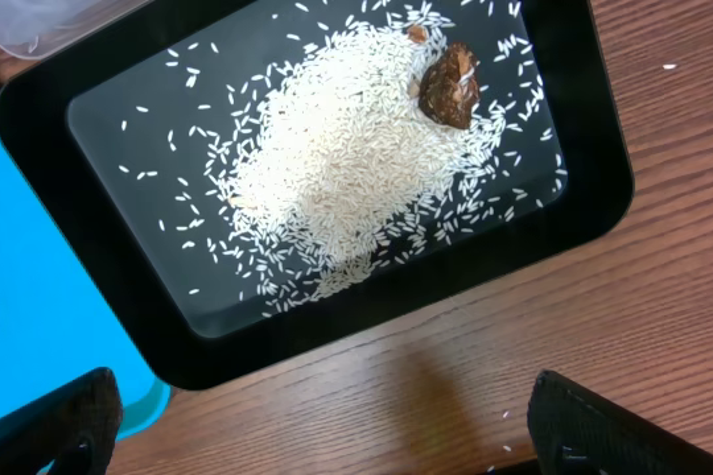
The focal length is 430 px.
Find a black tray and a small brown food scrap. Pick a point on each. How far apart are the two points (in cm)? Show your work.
Black tray: pixel (192, 360), depth ≈ 26.3 cm
Small brown food scrap: pixel (448, 85), depth ≈ 19.9 cm
Difference across the image ≈ 20.3 cm
Depth difference = 26.3 - 19.9 = 6.4 cm
Total distance = √(difference across the image² + depth difference²) = √(20.3² + 6.4²) = 21.3 cm
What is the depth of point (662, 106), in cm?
23.0
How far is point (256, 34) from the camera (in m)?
0.222
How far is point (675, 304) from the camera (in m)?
0.264
